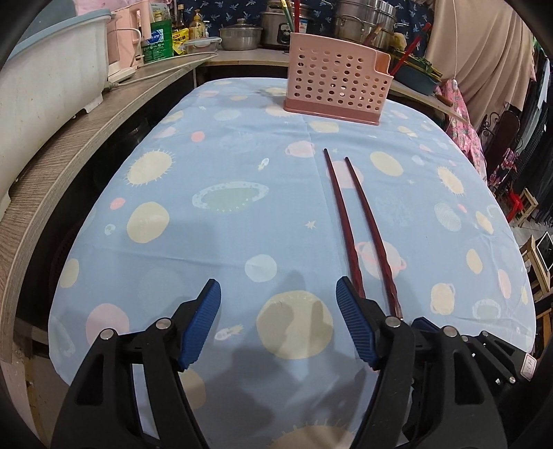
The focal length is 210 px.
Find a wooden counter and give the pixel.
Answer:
(69, 144)

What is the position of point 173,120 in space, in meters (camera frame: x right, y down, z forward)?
(-0.177, -0.177, 0.300)

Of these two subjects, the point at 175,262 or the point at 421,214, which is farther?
the point at 421,214

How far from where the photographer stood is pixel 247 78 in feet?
1.52

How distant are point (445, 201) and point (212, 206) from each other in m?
0.30

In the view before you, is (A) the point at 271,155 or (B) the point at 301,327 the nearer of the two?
(B) the point at 301,327

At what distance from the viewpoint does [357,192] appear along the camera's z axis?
0.22 meters

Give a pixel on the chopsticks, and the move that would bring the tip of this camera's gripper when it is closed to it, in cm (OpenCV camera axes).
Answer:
[346,225], offset (6.4, -3.4, 5.9)

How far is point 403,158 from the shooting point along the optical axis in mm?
277

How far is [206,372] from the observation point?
4.36 inches

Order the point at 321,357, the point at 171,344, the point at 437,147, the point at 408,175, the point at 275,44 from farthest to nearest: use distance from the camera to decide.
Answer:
1. the point at 275,44
2. the point at 437,147
3. the point at 408,175
4. the point at 321,357
5. the point at 171,344

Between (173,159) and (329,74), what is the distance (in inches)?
10.54

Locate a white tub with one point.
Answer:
[45,79]

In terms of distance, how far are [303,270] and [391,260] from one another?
84 millimetres

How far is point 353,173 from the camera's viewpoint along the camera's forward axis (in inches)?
9.28

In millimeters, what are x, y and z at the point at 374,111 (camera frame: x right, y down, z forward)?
(178, -207, 322)

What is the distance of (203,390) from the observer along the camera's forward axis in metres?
0.10

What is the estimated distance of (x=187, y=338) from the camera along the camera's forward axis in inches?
2.70

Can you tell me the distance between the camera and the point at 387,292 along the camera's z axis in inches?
6.04

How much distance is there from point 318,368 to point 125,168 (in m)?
0.30

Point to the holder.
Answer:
(335, 86)
